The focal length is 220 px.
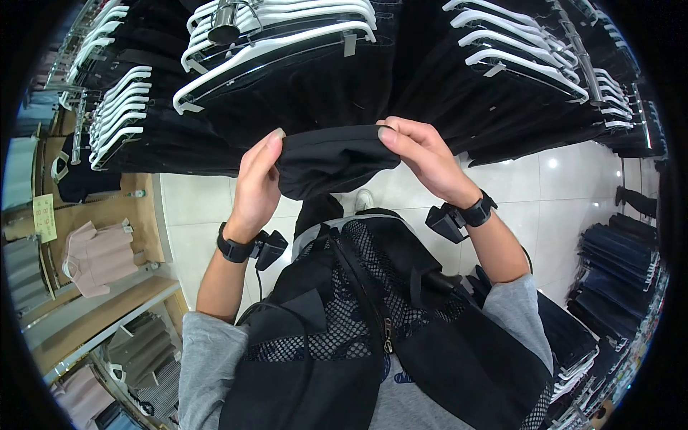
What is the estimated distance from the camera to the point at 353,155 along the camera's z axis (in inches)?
9.77

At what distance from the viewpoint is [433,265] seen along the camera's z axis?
0.33 meters

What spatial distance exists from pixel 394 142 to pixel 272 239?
0.20 m

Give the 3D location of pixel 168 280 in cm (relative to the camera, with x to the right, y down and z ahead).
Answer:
(-164.4, 59.8, 158.5)

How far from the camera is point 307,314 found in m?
0.25

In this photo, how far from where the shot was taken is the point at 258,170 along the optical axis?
0.681ft

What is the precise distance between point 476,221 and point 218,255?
0.36 metres

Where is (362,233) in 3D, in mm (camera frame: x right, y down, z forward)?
(39, 26, 363)

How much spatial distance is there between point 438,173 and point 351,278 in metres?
0.18

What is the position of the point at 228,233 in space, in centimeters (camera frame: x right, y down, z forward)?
(-14.5, 2.0, 26.1)

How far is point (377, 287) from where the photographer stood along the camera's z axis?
0.28 metres

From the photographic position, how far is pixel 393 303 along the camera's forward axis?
244 millimetres

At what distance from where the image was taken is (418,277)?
27.6 centimetres

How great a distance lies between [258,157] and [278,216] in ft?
3.94

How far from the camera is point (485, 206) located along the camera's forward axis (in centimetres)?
24.3

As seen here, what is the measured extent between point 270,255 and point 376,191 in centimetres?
108.9

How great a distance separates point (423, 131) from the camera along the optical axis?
22.4cm
